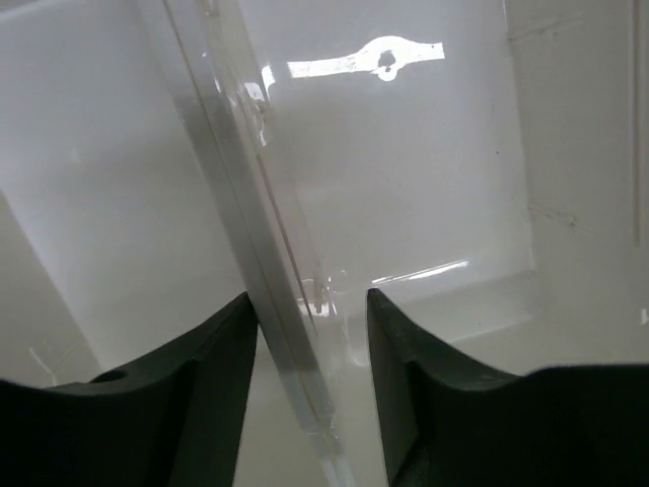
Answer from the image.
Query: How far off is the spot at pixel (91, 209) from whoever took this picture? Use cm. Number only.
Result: 20.6
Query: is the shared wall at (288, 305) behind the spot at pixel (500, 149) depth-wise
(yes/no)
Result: No.
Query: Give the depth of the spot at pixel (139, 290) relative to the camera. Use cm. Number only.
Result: 22.3
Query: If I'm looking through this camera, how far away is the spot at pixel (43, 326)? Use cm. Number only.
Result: 19.6
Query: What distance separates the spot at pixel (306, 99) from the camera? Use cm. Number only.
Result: 19.5
